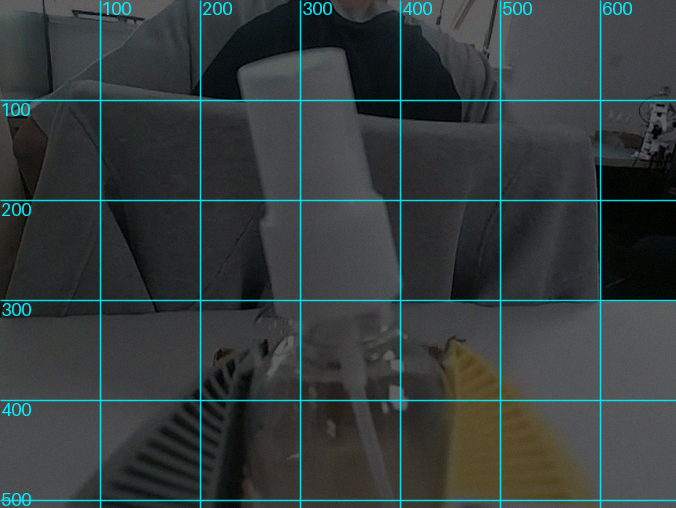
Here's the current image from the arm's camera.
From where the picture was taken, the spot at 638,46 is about 238.8 cm away.
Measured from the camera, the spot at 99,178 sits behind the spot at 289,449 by 31.9 cm.
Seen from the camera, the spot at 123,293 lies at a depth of 42.8 cm.
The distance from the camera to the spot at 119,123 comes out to 40.0 cm.
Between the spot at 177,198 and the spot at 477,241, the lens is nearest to the spot at 177,198.
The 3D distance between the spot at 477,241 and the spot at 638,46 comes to 242.0 cm.
